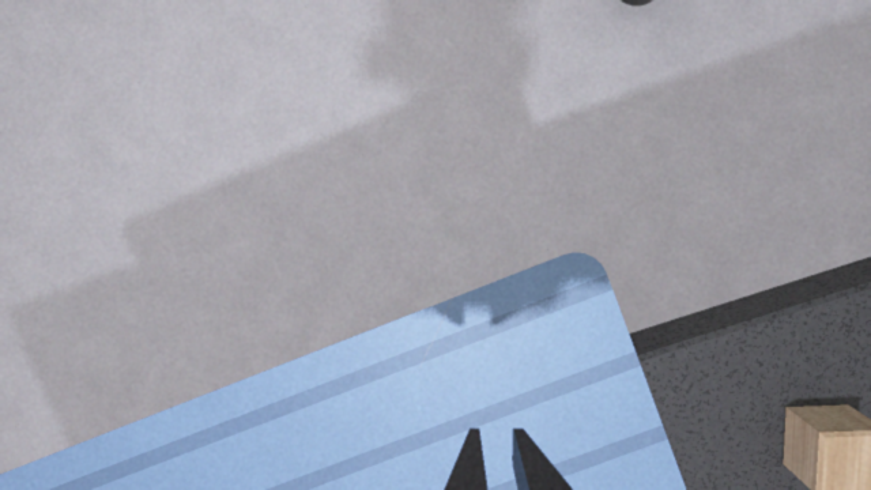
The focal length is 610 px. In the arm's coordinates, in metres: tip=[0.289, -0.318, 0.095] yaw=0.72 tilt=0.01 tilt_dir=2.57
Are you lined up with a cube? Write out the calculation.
Cube: pixel (829, 447)
Going straight down, the gripper lands at: (478, 346)
Gap right in the picture ≈ 0.130 m
Gap up in the picture ≈ -0.030 m
Picture right, in the arm's axes = (cos(yaw), sin(yaw)) = (cos(0.72), sin(0.72)) = (0.752, 0.659)
Picture up, in the arm's axes = (-sin(yaw), cos(yaw)) = (-0.659, 0.752)
Move = gap right × picture right + gap up × picture up = 0.130 × (0.752, 0.659) + (-0.030) × (-0.659, 0.752) = (0.118, 0.063) m
Target = tip + move = (0.289, -0.318) + (0.118, 0.063) = (0.407, -0.255) m
Distance to move = √(0.118² + 0.063²) = 0.134 m
Lined up (within 0.02 m)? 0.134 ≥ 0.02, so no
